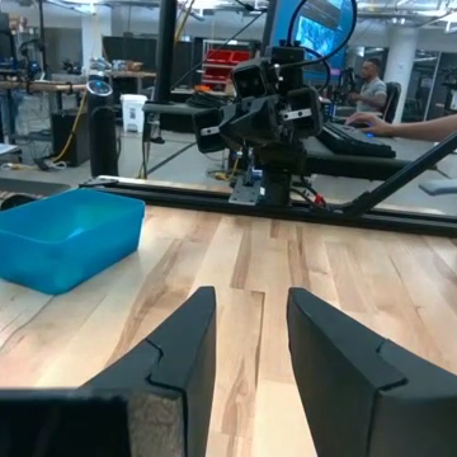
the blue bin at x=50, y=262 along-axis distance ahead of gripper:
308 mm.
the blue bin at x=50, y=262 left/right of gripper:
Left.
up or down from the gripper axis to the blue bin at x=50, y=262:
Down.
